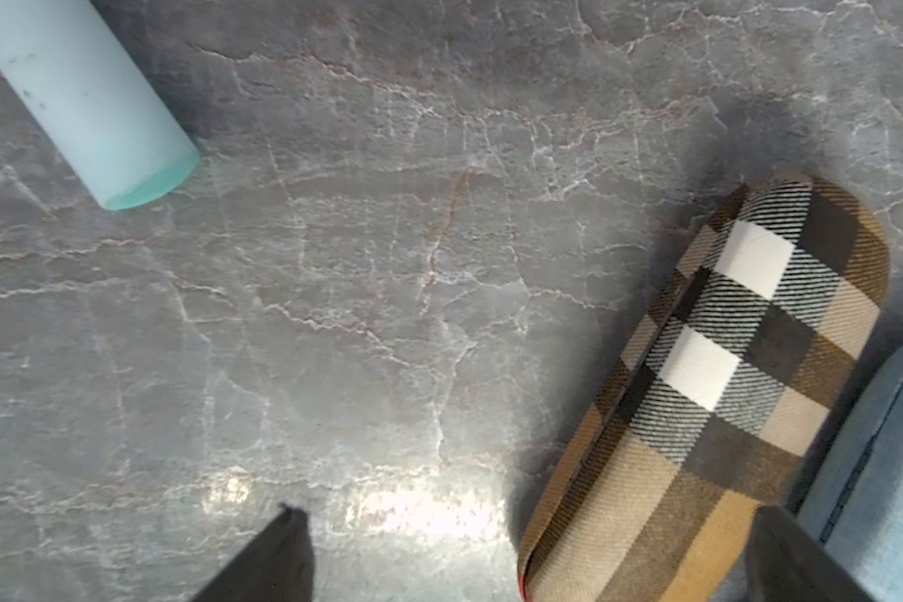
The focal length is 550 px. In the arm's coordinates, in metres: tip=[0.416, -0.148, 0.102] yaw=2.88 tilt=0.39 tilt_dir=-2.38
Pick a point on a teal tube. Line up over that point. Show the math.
Teal tube: pixel (25, 10)
Spot straight below the gripper: (462, 359)
Gap right in the image ≈ -0.098 m
Gap up in the image ≈ 0.092 m
Image right, in the arm's axes = (cos(yaw), sin(yaw)) = (cos(2.88), sin(2.88)) = (-0.966, 0.259)
Image up, in the arm's axes = (-sin(yaw), cos(yaw)) = (-0.259, -0.966)
Move = gap right × image right + gap up × image up = -0.098 × (-0.966, 0.259) + 0.092 × (-0.259, -0.966) = (0.071, -0.114) m
Goal = tip + move = (0.416, -0.148) + (0.071, -0.114) = (0.487, -0.262) m
Distance to move = √(0.071² + (-0.114)²) = 0.134 m
Lined up already (within 0.02 m)? 0.134 ≥ 0.02, so no
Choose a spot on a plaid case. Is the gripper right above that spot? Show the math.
Plaid case: pixel (720, 390)
Spot straight below the gripper: (462, 359)
Gap right in the image ≈ 0.067 m
Gap up in the image ≈ 0.000 m
Image right, in the arm's axes = (cos(yaw), sin(yaw)) = (cos(2.88), sin(2.88)) = (-0.966, 0.259)
Image up, in the arm's axes = (-sin(yaw), cos(yaw)) = (-0.259, -0.966)
Move = gap right × image right + gap up × image up = 0.067 × (-0.966, 0.259) + 0.000 × (-0.259, -0.966) = (-0.065, 0.017) m
Goal = tip + move = (0.416, -0.148) + (-0.065, 0.017) = (0.351, -0.131) m
Distance to move = √((-0.065)² + 0.017²) = 0.067 m
Lined up (within 0.02 m)? 0.067 ≥ 0.02, so no
